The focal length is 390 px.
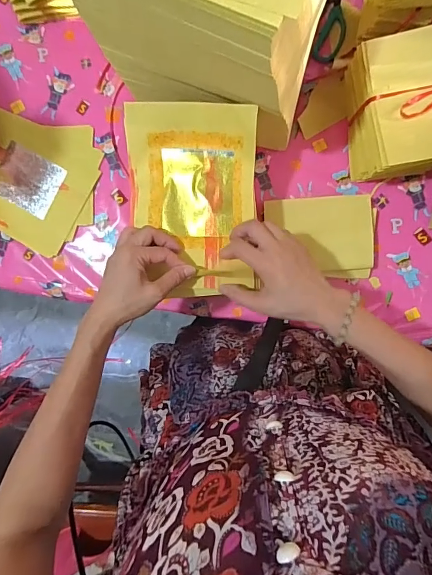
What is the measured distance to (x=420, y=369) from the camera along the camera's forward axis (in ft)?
1.256

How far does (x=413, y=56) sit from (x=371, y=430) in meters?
0.464

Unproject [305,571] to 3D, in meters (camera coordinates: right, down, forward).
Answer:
(0.046, 0.146, 0.198)

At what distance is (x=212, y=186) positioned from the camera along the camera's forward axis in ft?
1.605

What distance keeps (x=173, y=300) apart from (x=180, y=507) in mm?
417

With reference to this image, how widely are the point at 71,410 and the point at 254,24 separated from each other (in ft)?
1.269

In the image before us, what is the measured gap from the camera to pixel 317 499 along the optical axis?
0.755 feet

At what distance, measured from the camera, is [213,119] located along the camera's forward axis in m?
0.469

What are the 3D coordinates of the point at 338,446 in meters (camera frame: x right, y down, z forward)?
(0.084, 0.109, 0.266)

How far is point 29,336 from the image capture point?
1429 mm

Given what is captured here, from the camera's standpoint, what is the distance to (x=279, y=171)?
0.628 meters

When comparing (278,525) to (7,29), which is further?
(7,29)

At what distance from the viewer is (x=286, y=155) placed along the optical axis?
0.625 metres

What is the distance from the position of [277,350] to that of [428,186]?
0.382 metres

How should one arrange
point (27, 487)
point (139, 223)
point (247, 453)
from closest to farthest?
point (247, 453)
point (27, 487)
point (139, 223)

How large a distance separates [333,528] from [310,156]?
21.49 inches

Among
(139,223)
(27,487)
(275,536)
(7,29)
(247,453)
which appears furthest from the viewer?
(7,29)

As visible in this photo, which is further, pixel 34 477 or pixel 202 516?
pixel 34 477

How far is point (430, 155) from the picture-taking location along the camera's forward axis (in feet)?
1.642

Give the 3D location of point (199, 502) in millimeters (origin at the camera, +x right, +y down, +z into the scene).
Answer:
(-10, 128, 229)

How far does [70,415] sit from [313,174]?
0.498m

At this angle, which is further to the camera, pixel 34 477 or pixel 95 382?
pixel 95 382

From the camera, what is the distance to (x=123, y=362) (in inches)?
54.37
